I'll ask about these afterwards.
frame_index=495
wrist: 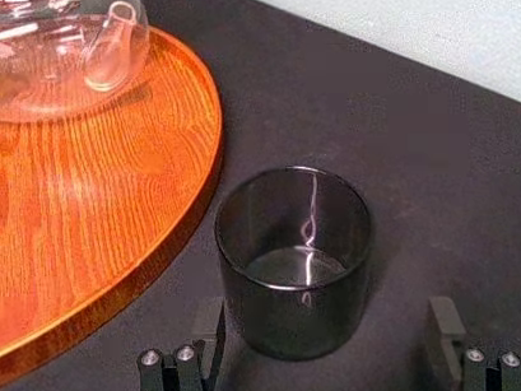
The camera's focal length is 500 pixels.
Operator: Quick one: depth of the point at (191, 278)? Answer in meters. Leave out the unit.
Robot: 0.257
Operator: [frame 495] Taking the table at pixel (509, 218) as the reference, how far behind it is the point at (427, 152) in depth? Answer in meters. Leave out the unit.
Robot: 0.041
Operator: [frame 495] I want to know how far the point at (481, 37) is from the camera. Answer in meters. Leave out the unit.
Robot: 0.343
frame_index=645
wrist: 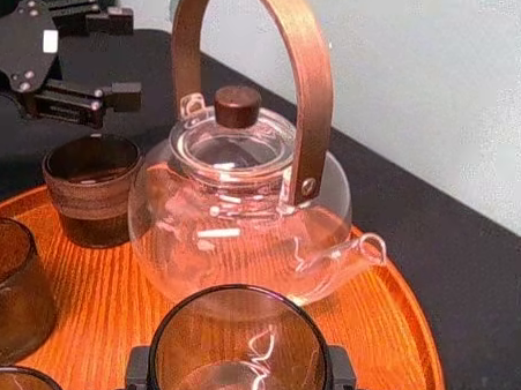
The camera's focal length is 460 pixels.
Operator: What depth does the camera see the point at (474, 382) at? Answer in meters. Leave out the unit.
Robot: 0.250
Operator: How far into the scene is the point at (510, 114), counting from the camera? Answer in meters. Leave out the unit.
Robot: 0.351
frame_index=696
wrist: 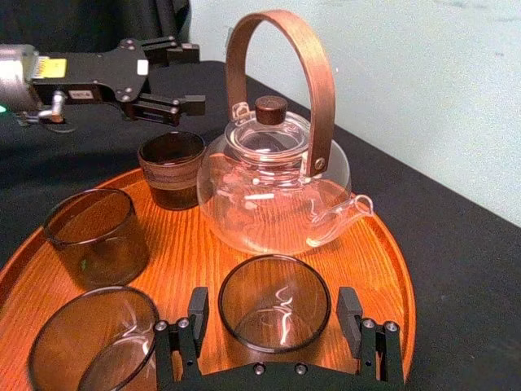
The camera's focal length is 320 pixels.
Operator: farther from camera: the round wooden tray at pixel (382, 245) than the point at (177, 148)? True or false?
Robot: false
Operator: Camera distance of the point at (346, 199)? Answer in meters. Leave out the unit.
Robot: 0.267
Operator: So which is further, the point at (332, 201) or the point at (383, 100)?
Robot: point at (383, 100)
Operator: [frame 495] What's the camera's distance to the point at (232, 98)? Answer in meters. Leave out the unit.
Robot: 0.360
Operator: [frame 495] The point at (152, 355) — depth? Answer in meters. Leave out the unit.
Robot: 0.160
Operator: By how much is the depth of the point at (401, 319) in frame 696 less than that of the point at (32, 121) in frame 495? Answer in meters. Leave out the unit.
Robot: 0.100
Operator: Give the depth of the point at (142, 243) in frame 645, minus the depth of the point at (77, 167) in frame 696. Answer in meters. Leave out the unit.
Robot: -0.151
